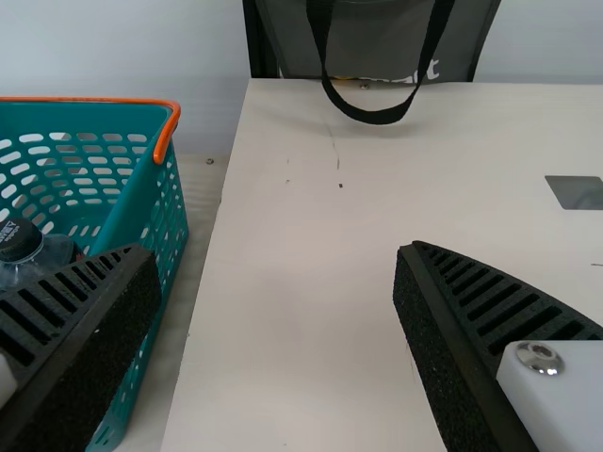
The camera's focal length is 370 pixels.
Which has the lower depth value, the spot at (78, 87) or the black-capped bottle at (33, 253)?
black-capped bottle at (33, 253)
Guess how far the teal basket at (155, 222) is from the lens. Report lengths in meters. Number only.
0.384
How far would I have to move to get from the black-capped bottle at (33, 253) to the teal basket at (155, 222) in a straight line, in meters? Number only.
0.110
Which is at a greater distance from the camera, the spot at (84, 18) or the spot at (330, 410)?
spot at (84, 18)
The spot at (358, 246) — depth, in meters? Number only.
0.350
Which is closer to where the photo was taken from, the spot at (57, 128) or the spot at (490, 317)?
spot at (490, 317)
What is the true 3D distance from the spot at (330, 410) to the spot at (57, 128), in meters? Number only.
0.458
